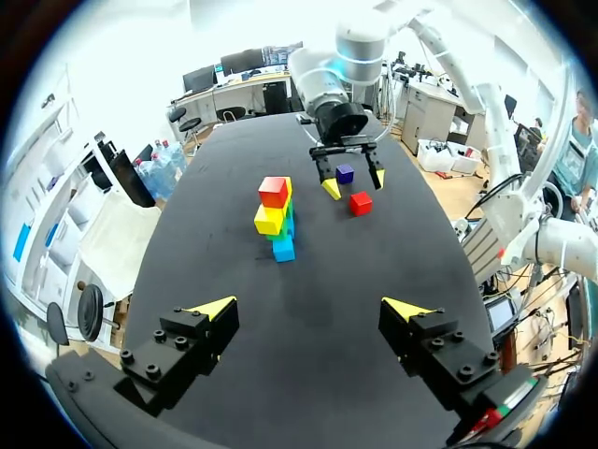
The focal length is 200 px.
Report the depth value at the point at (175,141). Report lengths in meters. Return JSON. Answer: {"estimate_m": 2.221}
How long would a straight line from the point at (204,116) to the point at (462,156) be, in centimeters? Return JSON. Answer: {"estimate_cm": 378.7}
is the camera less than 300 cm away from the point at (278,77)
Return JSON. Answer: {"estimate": true}
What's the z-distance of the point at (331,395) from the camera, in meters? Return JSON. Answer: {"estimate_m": 0.185}
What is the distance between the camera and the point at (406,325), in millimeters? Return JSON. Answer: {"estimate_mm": 70}
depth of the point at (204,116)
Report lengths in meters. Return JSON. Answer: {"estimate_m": 2.635}
